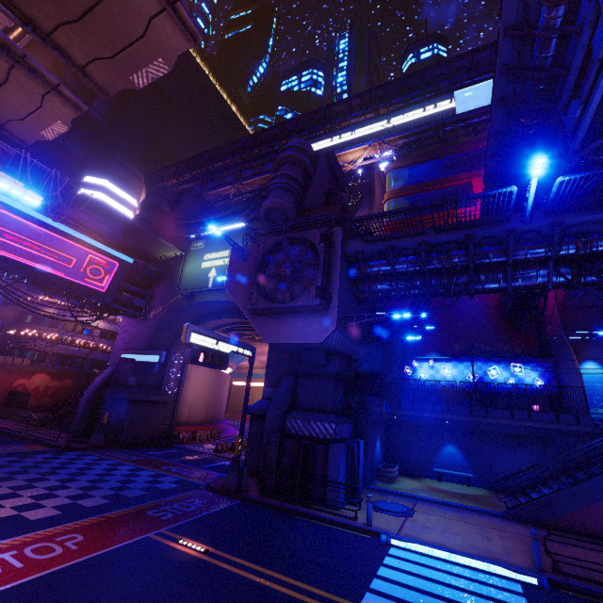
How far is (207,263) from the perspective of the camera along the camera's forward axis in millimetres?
26359

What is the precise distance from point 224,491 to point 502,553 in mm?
11658

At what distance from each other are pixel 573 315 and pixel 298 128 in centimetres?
4413

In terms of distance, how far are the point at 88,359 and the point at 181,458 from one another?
1263 inches

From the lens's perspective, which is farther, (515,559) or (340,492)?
(340,492)

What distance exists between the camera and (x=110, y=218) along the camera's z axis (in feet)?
70.8

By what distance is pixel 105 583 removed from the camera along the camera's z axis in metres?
7.28

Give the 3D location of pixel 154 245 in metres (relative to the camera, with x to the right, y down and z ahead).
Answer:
(-12.16, -4.65, 25.03)

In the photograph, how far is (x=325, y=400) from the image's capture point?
53.2 feet

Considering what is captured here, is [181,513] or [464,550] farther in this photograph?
[181,513]

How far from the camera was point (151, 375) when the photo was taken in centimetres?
2766

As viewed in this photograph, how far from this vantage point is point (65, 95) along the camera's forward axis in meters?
9.31

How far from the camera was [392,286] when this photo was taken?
16359 millimetres

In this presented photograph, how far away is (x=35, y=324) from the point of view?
4025cm

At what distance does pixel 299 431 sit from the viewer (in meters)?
16.1

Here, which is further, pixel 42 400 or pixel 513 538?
pixel 42 400

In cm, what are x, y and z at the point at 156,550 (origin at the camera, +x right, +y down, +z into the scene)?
(-432, 745, 901)

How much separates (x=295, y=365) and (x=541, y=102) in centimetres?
1692

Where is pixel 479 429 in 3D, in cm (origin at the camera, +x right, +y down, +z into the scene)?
(1266, 910, 2150)

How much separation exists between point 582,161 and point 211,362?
17.8m

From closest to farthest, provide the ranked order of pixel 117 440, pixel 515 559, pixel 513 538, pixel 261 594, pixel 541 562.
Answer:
pixel 261 594
pixel 541 562
pixel 515 559
pixel 513 538
pixel 117 440

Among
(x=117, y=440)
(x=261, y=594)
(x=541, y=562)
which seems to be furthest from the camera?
(x=117, y=440)

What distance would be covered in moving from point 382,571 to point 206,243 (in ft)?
82.5
